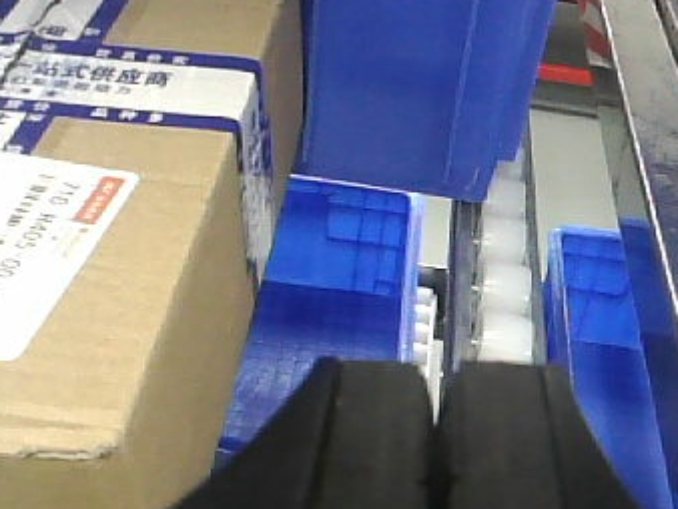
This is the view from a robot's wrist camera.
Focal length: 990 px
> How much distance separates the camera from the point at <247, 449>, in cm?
9.9 cm
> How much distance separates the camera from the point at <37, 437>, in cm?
22.7 cm
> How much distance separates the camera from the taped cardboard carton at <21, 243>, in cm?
27.3 cm
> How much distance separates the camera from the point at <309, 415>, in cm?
10.6 cm
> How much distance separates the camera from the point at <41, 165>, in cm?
29.7 cm
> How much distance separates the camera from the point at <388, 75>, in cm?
43.6 cm
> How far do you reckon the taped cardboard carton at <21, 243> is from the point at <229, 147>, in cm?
7.0 cm
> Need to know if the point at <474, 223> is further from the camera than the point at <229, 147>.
yes
